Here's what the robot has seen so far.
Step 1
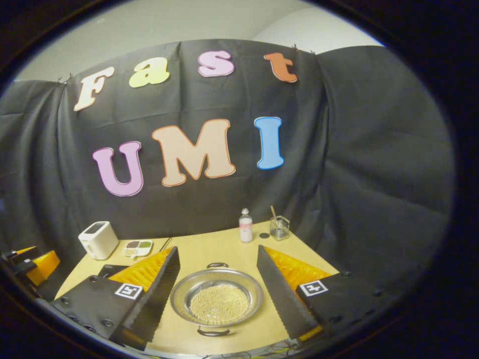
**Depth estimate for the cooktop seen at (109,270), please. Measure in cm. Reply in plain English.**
Close to 40.0 cm.

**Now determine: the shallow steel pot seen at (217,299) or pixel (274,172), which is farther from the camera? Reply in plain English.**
The more distant is pixel (274,172).

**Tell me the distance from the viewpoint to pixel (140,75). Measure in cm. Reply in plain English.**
I'd say 56.7 cm.

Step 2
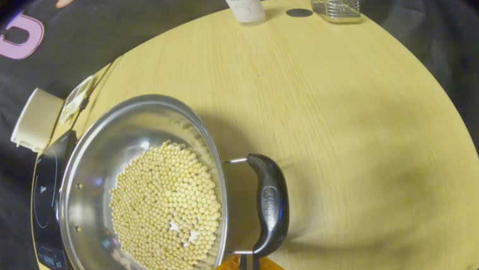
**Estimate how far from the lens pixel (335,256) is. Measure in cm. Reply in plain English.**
14.5 cm from the camera.

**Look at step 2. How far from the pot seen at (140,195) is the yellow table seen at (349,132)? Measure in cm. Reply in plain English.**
Around 28.2 cm.

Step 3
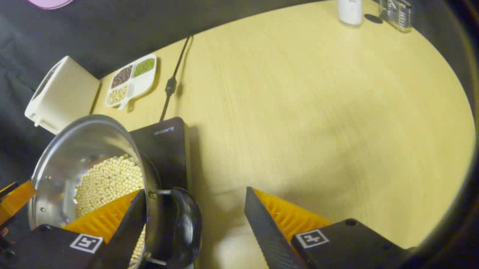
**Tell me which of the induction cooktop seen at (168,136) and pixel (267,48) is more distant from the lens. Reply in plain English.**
Pixel (267,48).

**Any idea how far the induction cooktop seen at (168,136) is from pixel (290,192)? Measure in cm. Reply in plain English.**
About 18.5 cm apart.

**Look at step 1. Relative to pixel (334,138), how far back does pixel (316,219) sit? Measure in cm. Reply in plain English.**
About 14.9 cm.

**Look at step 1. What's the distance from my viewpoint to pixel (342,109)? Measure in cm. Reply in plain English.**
76.7 cm.

